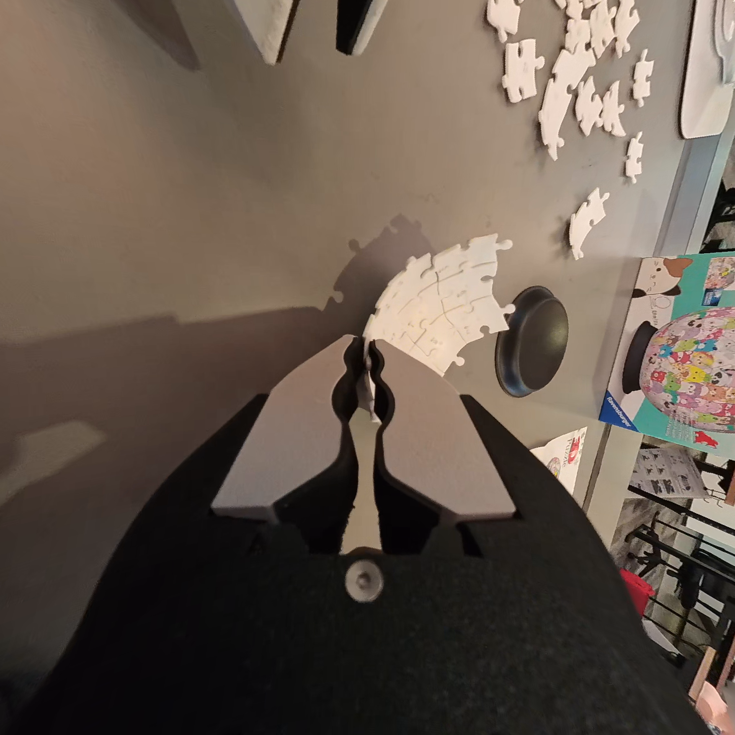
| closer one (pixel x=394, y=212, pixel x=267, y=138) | pixel x=267, y=138 |
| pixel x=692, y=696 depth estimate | 165.6 centimeters |
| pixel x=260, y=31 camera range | 7.5 centimeters |
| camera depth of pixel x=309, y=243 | 13.8 centimeters |
